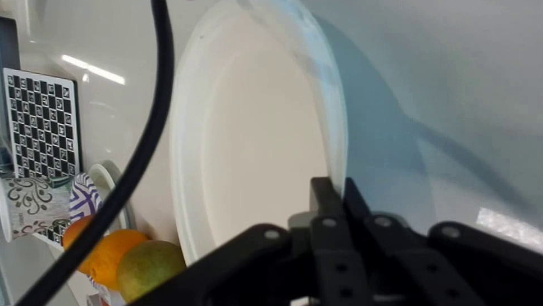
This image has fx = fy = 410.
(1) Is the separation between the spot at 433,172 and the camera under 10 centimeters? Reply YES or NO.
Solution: NO.
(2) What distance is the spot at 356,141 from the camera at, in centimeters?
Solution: 21.2 centimeters.
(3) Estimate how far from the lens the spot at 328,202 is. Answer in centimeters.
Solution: 14.4 centimeters.
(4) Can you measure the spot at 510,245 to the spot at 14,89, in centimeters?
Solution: 79.4 centimeters.
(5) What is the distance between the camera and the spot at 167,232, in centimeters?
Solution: 41.3 centimeters.
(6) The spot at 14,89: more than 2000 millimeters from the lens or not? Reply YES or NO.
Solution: NO.
